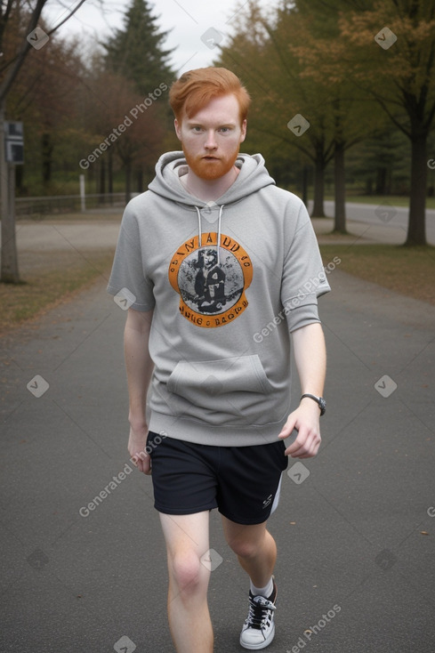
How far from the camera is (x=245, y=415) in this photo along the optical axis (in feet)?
9.21

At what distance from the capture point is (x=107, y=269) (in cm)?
1978

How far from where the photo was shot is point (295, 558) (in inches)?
167

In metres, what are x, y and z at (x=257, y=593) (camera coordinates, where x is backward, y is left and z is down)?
(-3.39, -0.15, 1.03)

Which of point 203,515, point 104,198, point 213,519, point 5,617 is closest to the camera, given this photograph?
point 203,515

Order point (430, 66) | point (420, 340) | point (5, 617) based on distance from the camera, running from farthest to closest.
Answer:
point (430, 66), point (420, 340), point (5, 617)

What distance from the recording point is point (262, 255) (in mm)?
2793

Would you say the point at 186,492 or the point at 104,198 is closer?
the point at 186,492

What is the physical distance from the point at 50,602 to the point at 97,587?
23cm

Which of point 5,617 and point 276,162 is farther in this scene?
point 276,162

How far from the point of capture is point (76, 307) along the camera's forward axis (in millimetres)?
13562

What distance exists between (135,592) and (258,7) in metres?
28.3

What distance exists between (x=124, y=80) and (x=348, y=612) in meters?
57.3

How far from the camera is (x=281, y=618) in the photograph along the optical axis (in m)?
3.64

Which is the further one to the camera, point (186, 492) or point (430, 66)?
point (430, 66)

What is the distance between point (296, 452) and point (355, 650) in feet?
4.26

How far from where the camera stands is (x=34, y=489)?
5.25 metres

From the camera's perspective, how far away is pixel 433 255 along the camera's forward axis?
73.8 ft

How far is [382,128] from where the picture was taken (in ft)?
97.7

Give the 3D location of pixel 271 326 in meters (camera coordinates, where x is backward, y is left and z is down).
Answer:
(-2.87, -0.18, 0.00)

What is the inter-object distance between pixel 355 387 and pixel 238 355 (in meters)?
5.21

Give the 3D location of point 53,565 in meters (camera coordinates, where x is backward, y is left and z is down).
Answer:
(-4.16, 0.77, 1.13)

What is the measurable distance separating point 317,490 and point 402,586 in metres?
1.38
